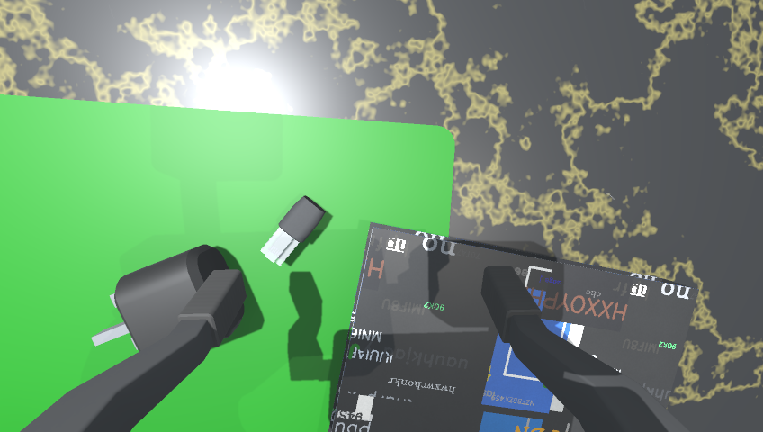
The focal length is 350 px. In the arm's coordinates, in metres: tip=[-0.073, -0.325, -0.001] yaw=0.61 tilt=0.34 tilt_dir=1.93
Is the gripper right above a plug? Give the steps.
Plug: at (293, 229)
Where the gripper would land: (358, 250)
Gap right in the picture ≈ -0.030 m
Gap up in the picture ≈ 0.013 m
Picture right, in the arm's axes = (cos(yaw), sin(yaw)) = (cos(0.61), sin(0.61)) = (0.820, 0.573)
Picture up, in the arm's axes = (-sin(yaw), cos(yaw)) = (-0.573, 0.820)
Move = gap right × picture right + gap up × picture up = -0.030 × (0.820, 0.573) + 0.013 × (-0.573, 0.820) = (-0.032, -0.007) m
Target = tip + move = (-0.073, -0.325) + (-0.032, -0.007) = (-0.105, -0.332) m
Distance to move = √((-0.032)² + (-0.007)²) = 0.033 m
Lined up (within 0.02 m)? 0.033 ≥ 0.02, so no
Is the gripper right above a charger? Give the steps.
Charger: at (162, 296)
Where the gripper would land: (358, 250)
Gap right in the picture ≈ -0.079 m
Gap up in the picture ≈ -0.010 m
Picture right, in the arm's axes = (cos(yaw), sin(yaw)) = (cos(0.61), sin(0.61)) = (0.820, 0.573)
Picture up, in the arm's axes = (-sin(yaw), cos(yaw)) = (-0.573, 0.820)
Move = gap right × picture right + gap up × picture up = -0.079 × (0.820, 0.573) + (-0.010) × (-0.573, 0.820) = (-0.059, -0.053) m
Target = tip + move = (-0.073, -0.325) + (-0.059, -0.053) = (-0.132, -0.378) m
Distance to move = √((-0.059)² + (-0.053)²) = 0.079 m
Lined up (within 0.02 m)? 0.079 ≥ 0.02, so no
